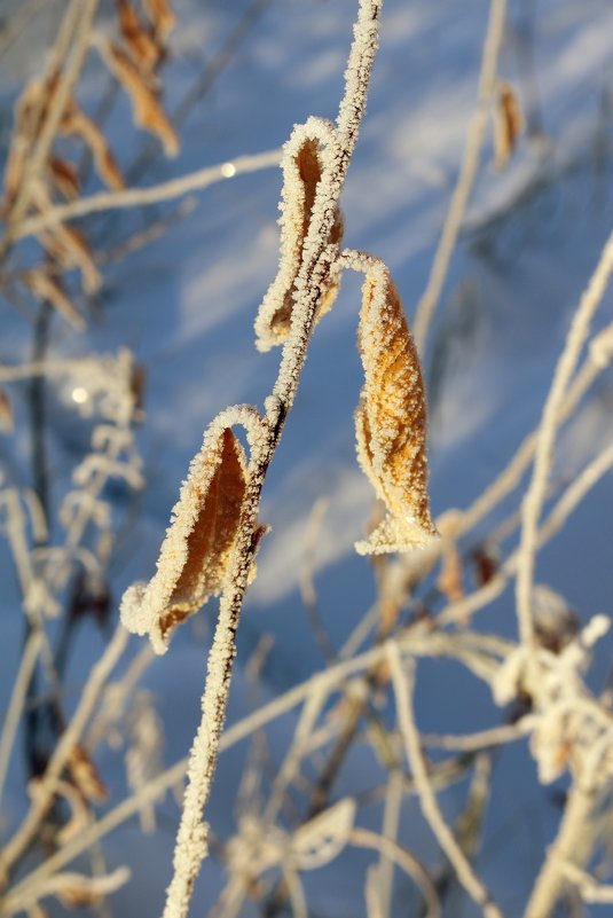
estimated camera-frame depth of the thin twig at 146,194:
27 centimeters
